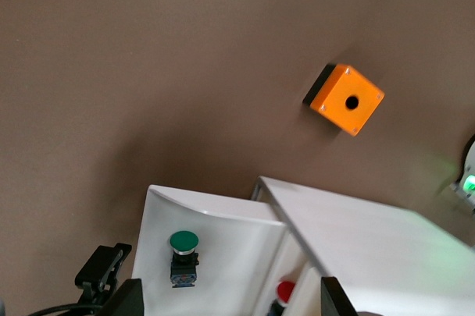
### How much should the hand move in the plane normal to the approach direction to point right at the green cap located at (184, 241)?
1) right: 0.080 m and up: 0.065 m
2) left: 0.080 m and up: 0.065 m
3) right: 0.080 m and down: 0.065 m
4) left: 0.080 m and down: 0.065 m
4

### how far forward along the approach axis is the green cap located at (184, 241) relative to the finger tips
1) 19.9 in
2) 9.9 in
2

